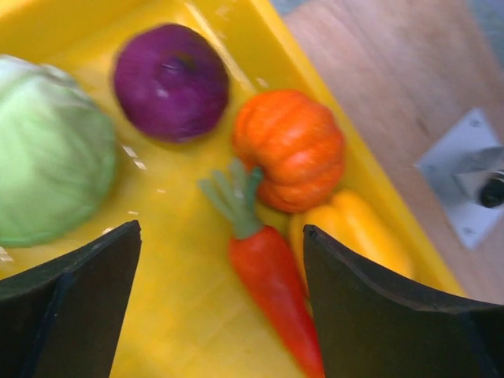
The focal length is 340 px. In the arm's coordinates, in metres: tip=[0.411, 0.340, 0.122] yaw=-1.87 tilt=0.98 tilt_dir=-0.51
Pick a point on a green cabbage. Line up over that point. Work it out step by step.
Green cabbage: pixel (4, 161)
Spot straight below the gripper: (183, 223)
Offset right in the picture ≈ -0.090 m
Offset up in the picture ≈ 0.030 m
Picture right, in the arm's axes = (cos(yaw), sin(yaw)) = (cos(-1.87), sin(-1.87)) = (-0.295, -0.956)
Picture up, in the arm's axes = (-sin(yaw), cos(yaw)) = (0.956, -0.295)
Move = offset right · picture right + offset up · picture up = -0.090 · (-0.295, -0.956) + 0.030 · (0.956, -0.295) = (0.055, 0.077) m
Target = tip + move = (0.411, 0.340) + (0.055, 0.077) = (0.466, 0.417) m
Distance to move = √(0.055² + 0.077²) = 0.095 m
Lined up to begin with (within 0.02 m)? 0.095 ≥ 0.02, so no
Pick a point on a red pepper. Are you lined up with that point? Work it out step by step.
Red pepper: pixel (261, 255)
Spot straight below the gripper: (183, 223)
Offset right in the picture ≈ 0.049 m
Offset up in the picture ≈ -0.020 m
Picture right, in the arm's axes = (cos(yaw), sin(yaw)) = (cos(-1.87), sin(-1.87)) = (-0.295, -0.956)
Picture up, in the arm's axes = (-sin(yaw), cos(yaw)) = (0.956, -0.295)
Move = offset right · picture right + offset up · picture up = 0.049 · (-0.295, -0.956) + (-0.020) · (0.956, -0.295) = (-0.034, -0.041) m
Target = tip + move = (0.411, 0.340) + (-0.034, -0.041) = (0.377, 0.299) m
Distance to move = √((-0.034)² + (-0.041)²) = 0.053 m
Lined up (within 0.02 m)? 0.053 ≥ 0.02, so no
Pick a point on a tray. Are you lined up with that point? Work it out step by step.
Tray: pixel (197, 332)
Spot straight below the gripper: (183, 223)
Offset right in the picture ≈ 0.012 m
Offset up in the picture ≈ -0.080 m
Picture right, in the arm's axes = (cos(yaw), sin(yaw)) = (cos(-1.87), sin(-1.87)) = (-0.295, -0.956)
Picture up, in the arm's axes = (-sin(yaw), cos(yaw)) = (0.956, -0.295)
Move = offset right · picture right + offset up · picture up = 0.012 · (-0.295, -0.956) + (-0.080) · (0.956, -0.295) = (-0.080, 0.012) m
Target = tip + move = (0.411, 0.340) + (-0.080, 0.012) = (0.331, 0.352) m
Distance to move = √((-0.080)² + 0.012²) = 0.081 m
Lined up (within 0.02 m)? 0.081 ≥ 0.02, so no
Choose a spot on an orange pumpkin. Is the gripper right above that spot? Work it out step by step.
Orange pumpkin: pixel (287, 134)
Spot straight below the gripper: (183, 223)
Offset right in the picture ≈ 0.049 m
Offset up in the picture ≈ 0.053 m
Picture right, in the arm's axes = (cos(yaw), sin(yaw)) = (cos(-1.87), sin(-1.87)) = (-0.295, -0.956)
Picture up, in the arm's axes = (-sin(yaw), cos(yaw)) = (0.956, -0.295)
Move = offset right · picture right + offset up · picture up = 0.049 · (-0.295, -0.956) + 0.053 · (0.956, -0.295) = (0.036, -0.062) m
Target = tip + move = (0.411, 0.340) + (0.036, -0.062) = (0.447, 0.278) m
Distance to move = √(0.036² + (-0.062)²) = 0.072 m
Lined up (within 0.02 m)? 0.072 ≥ 0.02, so no
